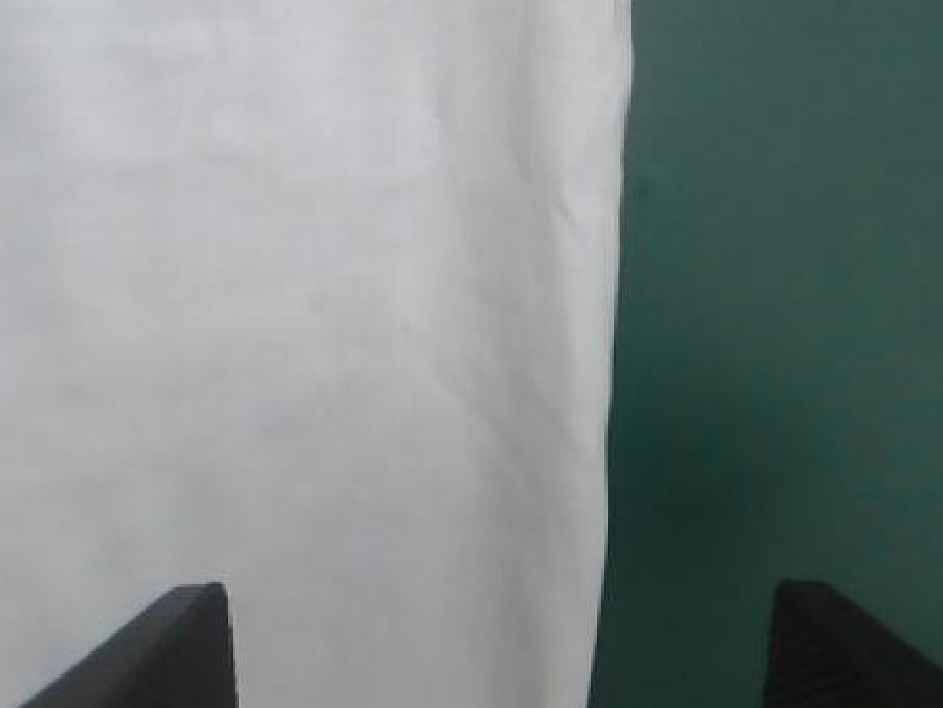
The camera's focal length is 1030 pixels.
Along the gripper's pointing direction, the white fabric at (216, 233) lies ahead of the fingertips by 3 inches.
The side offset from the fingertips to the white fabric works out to 2 inches left.
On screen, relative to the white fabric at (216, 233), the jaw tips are lower.
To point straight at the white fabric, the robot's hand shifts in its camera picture up.
